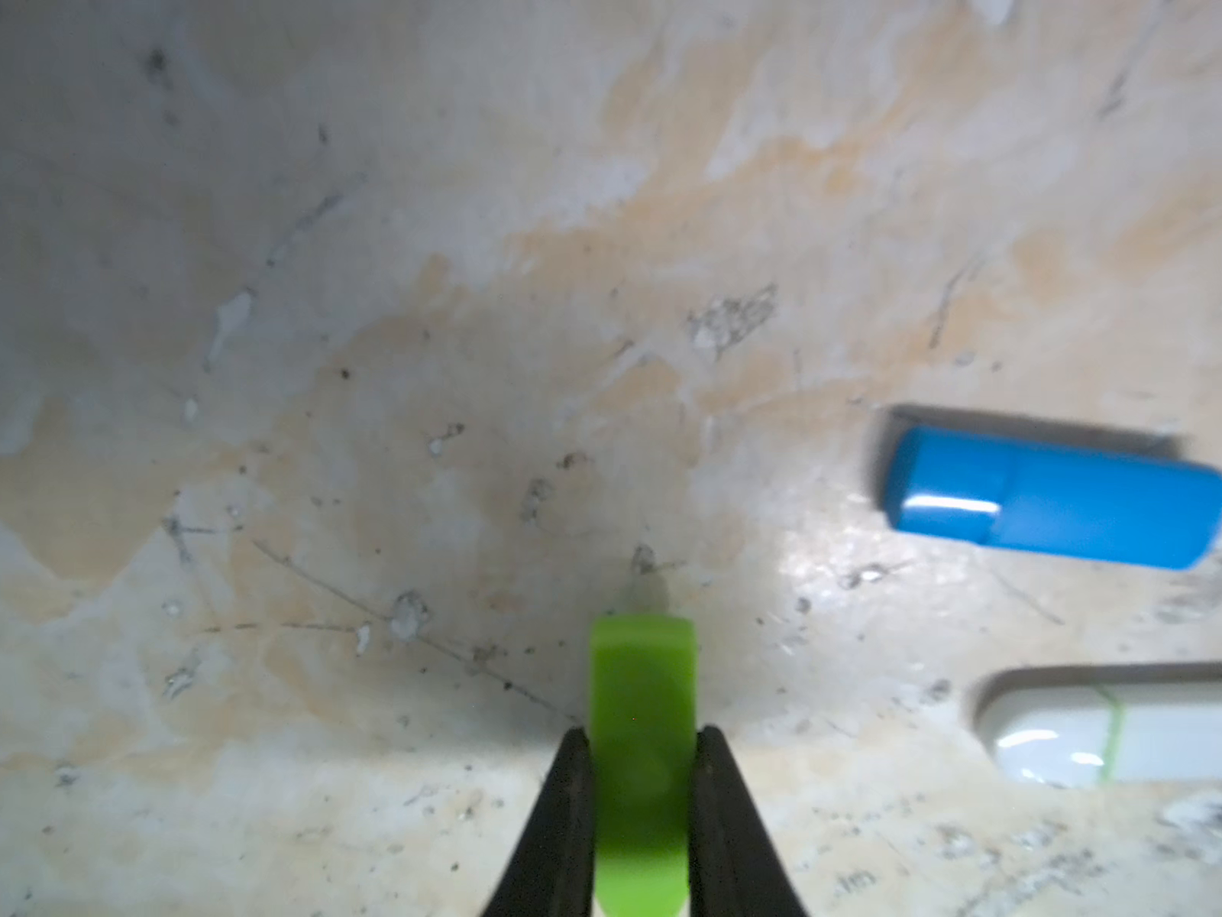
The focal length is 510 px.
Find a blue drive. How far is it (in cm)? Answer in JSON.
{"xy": [1057, 497], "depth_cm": 8.1}
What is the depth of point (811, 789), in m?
0.11
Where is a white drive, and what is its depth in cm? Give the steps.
Location: (1148, 743)
Edge pixels: (1146, 684), (1150, 781)
Size in the image = √((1150 − 1146)² + (781 − 684)²) = 97 px
Real size ≈ 1.8 cm
Distance = focal length × real size ÷ size in the image = 510 × 1.8 ÷ 97 = 9.5 cm
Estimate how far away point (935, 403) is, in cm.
8.5
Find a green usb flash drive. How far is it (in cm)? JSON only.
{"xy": [643, 698], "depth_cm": 7.8}
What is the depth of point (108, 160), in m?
0.08
